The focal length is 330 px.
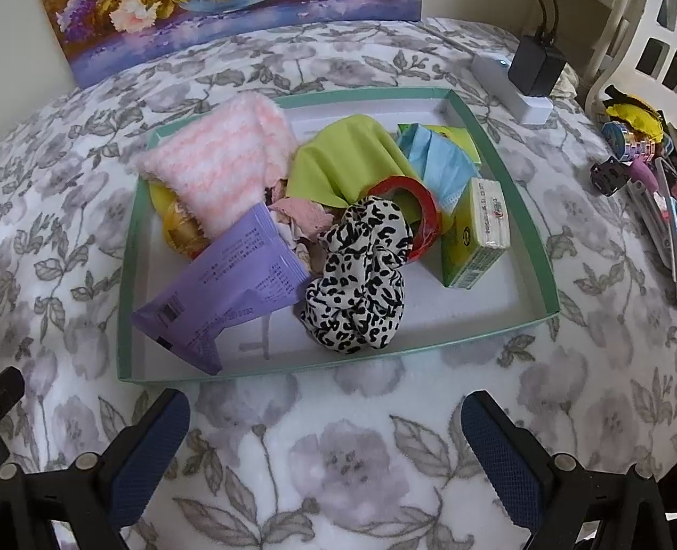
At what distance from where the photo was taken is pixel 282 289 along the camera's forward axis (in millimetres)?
183

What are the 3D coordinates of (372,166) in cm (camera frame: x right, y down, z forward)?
(2.5, -7.7, 22.1)

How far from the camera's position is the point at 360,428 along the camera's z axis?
0.18m

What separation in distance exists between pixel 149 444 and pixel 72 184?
1.183ft

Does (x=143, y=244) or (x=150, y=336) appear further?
(x=143, y=244)

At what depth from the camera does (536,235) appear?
0.669 ft

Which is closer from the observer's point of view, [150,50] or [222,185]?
[222,185]

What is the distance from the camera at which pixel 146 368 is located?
194mm

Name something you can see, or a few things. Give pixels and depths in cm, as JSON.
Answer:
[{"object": "purple packet", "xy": [221, 293], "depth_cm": 16.2}, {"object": "tray", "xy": [543, 261], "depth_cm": 19.8}, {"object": "leopard-print scrunchie", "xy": [360, 271], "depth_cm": 16.6}, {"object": "pink crumpled fabric", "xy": [300, 218], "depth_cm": 19.0}, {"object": "yellow sponge", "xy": [159, 197], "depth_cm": 21.5}, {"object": "light blue face mask", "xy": [439, 166], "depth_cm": 21.6}]

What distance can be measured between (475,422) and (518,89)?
0.36 meters

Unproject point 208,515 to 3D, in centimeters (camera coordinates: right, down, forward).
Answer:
(-8.2, 15.2, 15.5)

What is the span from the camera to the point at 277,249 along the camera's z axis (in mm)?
184

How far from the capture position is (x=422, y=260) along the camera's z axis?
0.23 meters

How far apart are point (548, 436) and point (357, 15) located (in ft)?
1.86

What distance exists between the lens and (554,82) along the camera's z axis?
10.03 inches

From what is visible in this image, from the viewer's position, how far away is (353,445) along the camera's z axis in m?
0.18

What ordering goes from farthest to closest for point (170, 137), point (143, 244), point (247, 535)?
point (143, 244)
point (170, 137)
point (247, 535)

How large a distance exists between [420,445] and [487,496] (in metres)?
0.06
